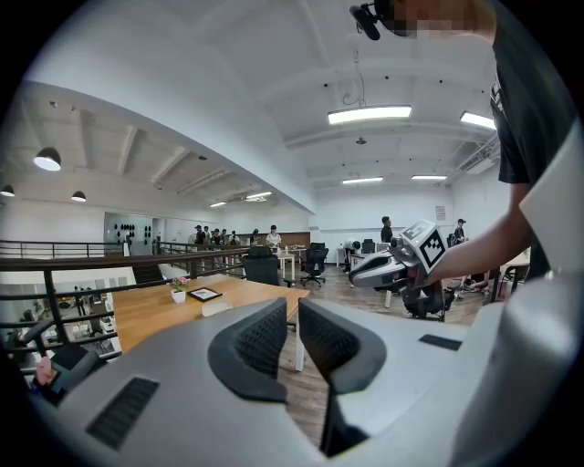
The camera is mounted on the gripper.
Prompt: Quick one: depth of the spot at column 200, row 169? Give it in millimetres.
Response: I'd say 3792 millimetres.

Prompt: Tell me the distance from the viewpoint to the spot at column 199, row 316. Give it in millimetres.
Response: Maybe 521 millimetres.

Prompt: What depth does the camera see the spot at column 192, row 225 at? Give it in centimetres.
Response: Maybe 500.7 centimetres.

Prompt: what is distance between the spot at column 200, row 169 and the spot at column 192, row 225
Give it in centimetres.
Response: 244.1 centimetres or so.

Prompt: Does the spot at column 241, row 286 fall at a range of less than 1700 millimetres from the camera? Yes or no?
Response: Yes

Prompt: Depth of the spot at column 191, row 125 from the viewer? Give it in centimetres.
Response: Depth: 100.8 centimetres.

